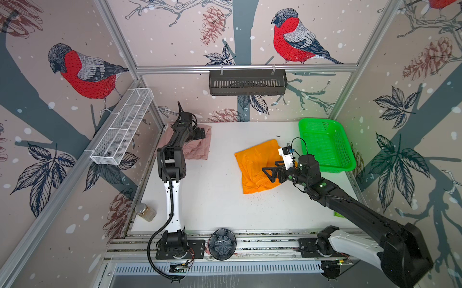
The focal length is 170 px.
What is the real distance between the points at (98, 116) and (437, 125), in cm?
124.6
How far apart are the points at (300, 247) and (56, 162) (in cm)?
94.5
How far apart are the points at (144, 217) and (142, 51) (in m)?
0.81
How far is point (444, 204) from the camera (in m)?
0.56
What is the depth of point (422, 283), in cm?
67.2
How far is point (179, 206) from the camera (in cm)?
67.8
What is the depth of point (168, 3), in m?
0.75
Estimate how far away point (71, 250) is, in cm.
59.4
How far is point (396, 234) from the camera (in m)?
0.42
